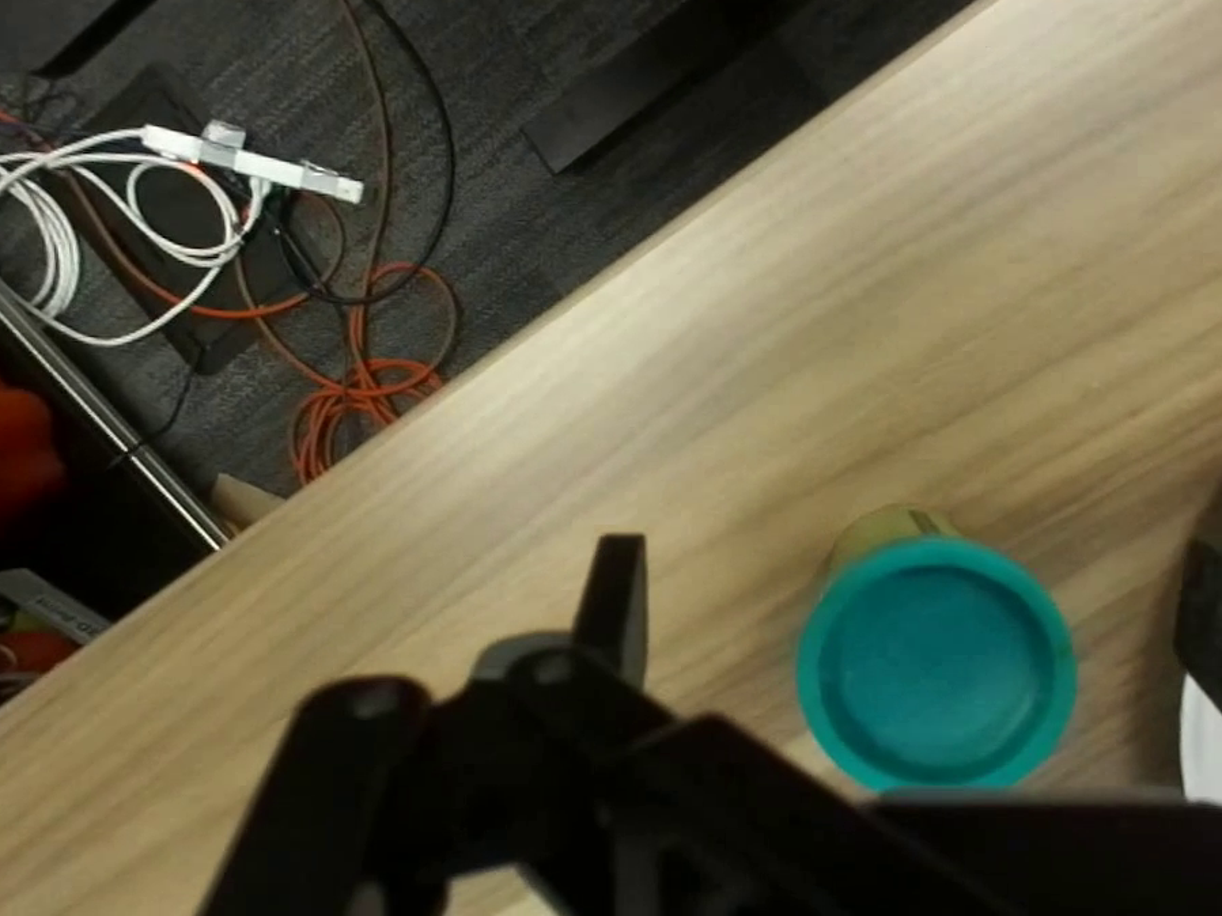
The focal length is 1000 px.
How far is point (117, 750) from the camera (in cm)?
26.1
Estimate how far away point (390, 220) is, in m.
1.308
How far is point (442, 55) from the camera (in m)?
1.265
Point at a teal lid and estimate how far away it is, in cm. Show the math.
Position in the image: (933, 653)
Opposite edges: (798, 667), (1072, 658)
Span in the image = √((1072 - 798)² + (667 - 658)²) = 274 px
Real span ≈ 4.9 cm
Depth = focal length · real span / span in the image = 1000 · 4.9 / 274 = 17.9 cm
